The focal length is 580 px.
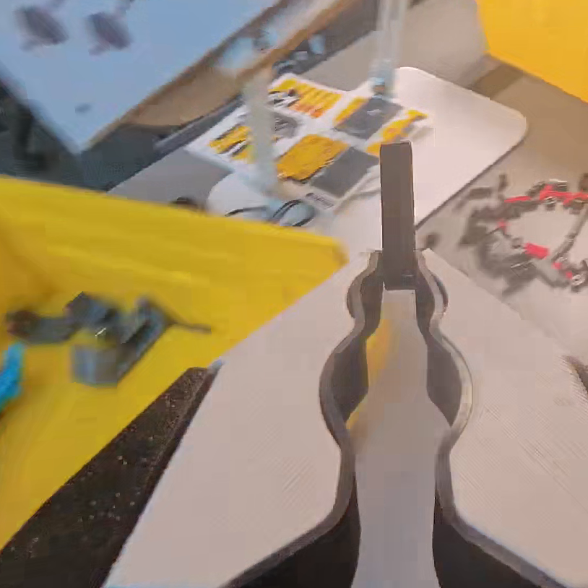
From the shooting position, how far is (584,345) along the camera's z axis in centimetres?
30.6

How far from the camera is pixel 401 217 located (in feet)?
0.489

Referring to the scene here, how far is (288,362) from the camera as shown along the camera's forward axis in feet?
0.323

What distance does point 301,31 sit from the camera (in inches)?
11.88

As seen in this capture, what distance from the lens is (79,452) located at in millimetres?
378

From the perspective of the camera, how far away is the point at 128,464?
0.276 ft
